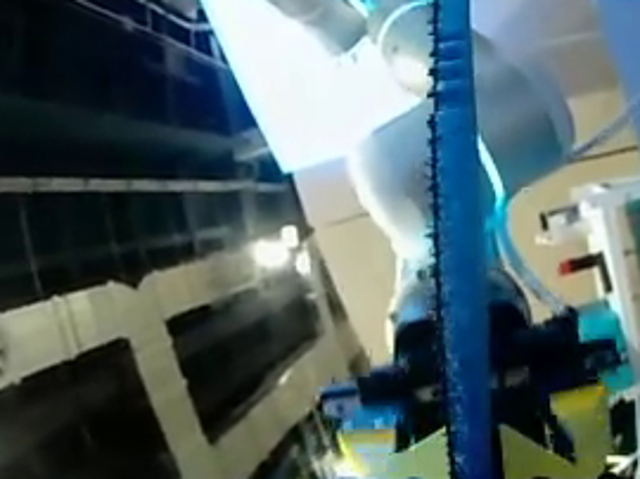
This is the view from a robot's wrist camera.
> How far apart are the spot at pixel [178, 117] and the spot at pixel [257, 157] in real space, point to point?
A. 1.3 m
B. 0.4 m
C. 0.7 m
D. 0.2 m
A
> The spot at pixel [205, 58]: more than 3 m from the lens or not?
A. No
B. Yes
B
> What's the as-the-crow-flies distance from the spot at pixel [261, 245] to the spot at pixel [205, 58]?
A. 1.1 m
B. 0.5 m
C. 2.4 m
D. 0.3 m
C
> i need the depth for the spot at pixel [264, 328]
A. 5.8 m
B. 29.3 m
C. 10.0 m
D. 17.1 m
A
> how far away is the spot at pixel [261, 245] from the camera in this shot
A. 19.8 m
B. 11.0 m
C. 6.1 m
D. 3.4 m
C
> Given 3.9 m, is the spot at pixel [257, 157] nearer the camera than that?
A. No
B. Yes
A
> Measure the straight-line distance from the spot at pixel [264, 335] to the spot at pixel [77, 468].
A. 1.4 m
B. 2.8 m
B
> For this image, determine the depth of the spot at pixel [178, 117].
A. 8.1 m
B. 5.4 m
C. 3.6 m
B
